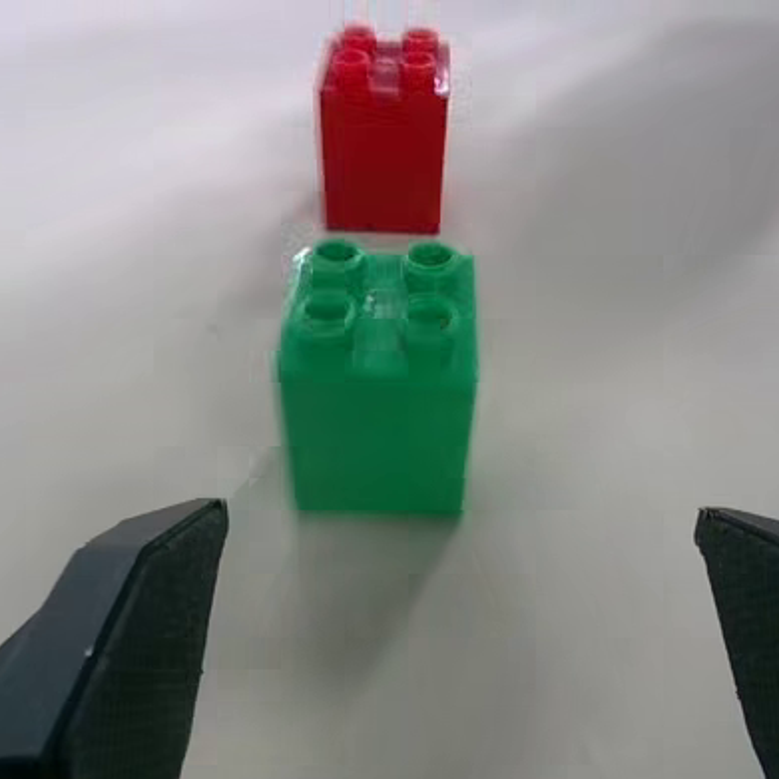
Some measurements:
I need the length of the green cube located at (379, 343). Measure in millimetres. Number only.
50
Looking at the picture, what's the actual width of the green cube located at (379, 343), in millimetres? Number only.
33
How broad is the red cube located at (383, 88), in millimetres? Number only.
33
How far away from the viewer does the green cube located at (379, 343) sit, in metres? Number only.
0.135
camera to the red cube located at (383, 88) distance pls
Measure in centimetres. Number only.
19.8
